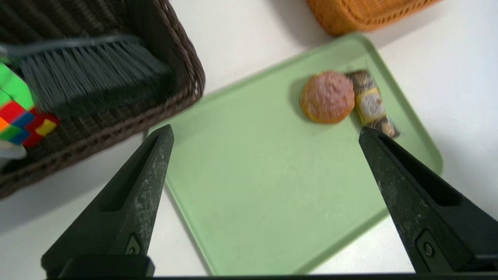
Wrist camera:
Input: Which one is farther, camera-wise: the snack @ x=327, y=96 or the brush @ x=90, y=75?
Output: The snack
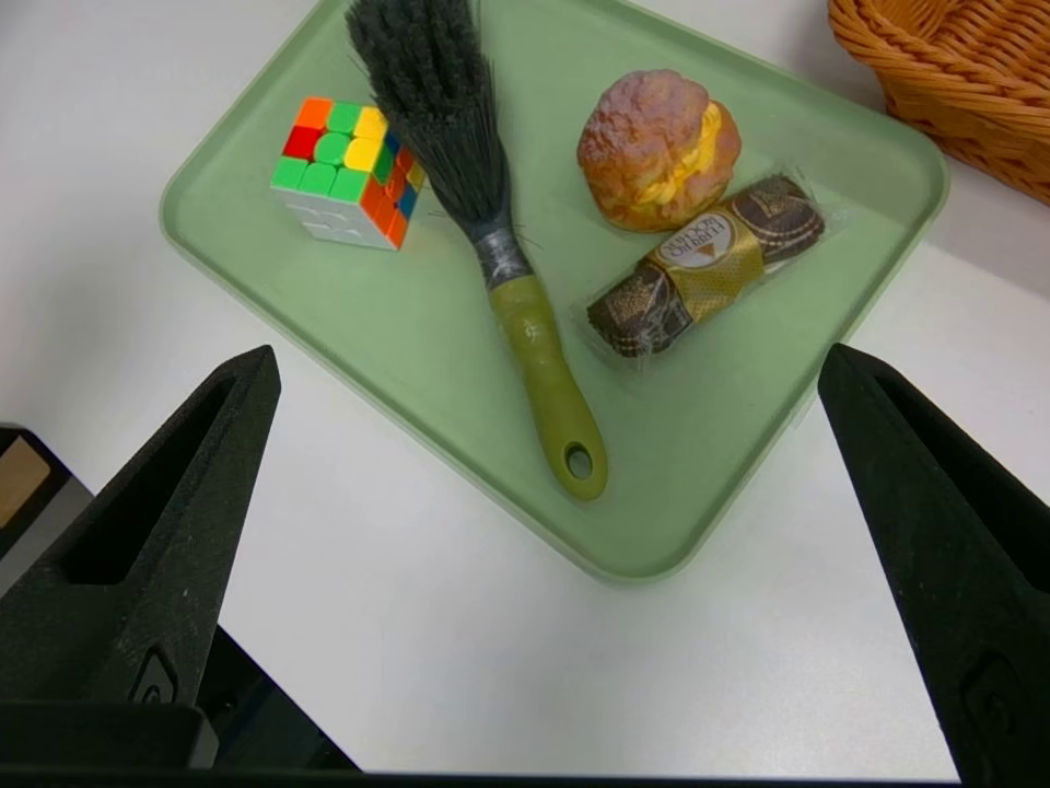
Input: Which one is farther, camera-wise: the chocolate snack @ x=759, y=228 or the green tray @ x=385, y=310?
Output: The green tray
